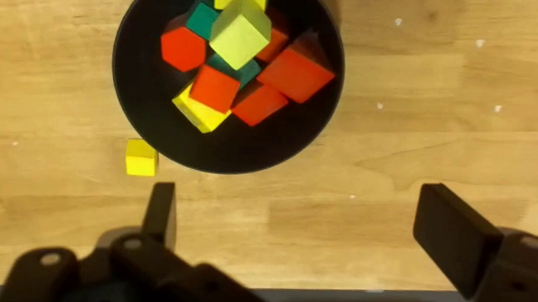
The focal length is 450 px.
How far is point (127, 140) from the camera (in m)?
0.443
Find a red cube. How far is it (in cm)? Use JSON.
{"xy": [183, 50], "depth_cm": 35.6}
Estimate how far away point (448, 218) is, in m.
0.141
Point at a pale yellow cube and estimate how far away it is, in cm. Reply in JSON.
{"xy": [239, 44], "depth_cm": 31.0}
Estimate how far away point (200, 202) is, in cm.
48.6
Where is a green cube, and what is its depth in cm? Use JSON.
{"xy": [202, 21], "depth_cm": 33.6}
